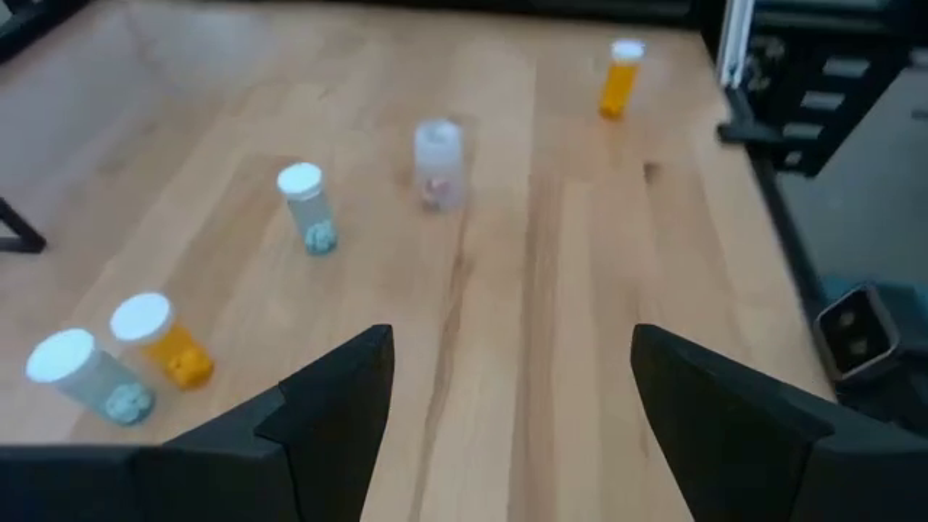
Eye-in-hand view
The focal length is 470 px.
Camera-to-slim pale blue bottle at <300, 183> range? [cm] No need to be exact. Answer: 28
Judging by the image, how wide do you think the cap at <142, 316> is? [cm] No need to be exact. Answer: 3
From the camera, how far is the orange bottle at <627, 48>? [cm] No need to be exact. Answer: 39
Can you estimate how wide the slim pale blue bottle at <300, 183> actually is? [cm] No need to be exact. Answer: 2
